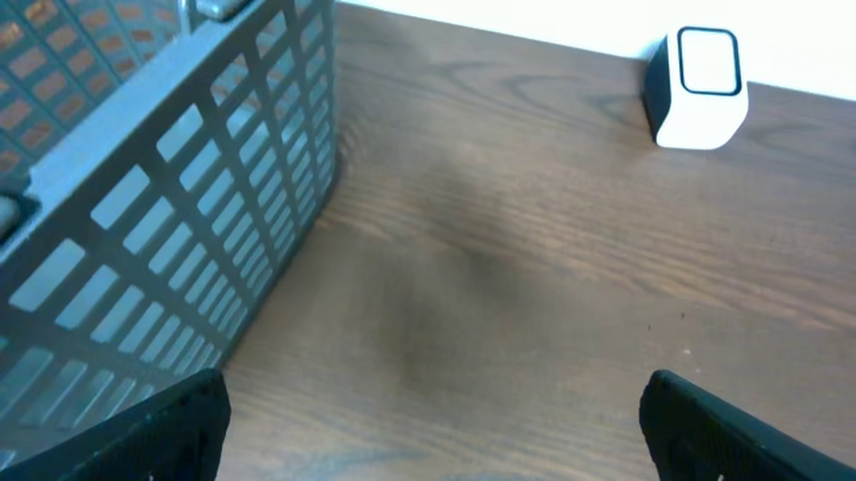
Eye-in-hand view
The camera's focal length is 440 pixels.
how far left right up down to get on the basket located at (x=170, y=201) -> The offset is 0.116m left and 0.003m up.
How far to go forward till I'm level with the basket located at (x=170, y=201)? -> Still 0.110m.
